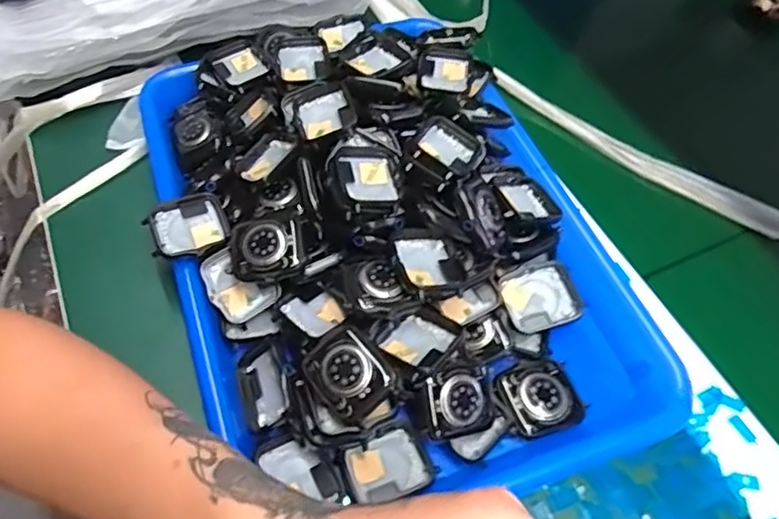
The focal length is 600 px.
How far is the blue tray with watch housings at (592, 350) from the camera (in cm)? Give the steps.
Endpoints: (170, 272), (679, 357)
True size ≈ 31.8 cm
Size in the image = √((679 - 170)² + (357 - 272)²) = 516 px
Depth = focal length · true size / size in the image = 600 · 31.8 / 516 = 37.0 cm
